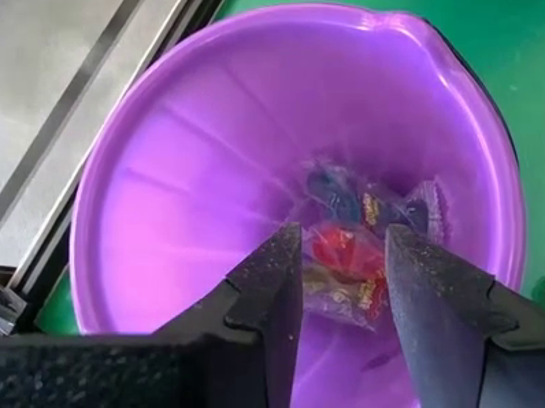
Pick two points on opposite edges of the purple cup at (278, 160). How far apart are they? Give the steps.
Real size ≈ 16.2 cm
Edges: (81, 184), (507, 133)
Size in pixels = √((507 − 81)² + (184 − 133)²) = 429 px
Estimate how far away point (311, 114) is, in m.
0.231
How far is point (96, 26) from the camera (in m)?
1.589
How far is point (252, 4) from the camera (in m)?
0.351
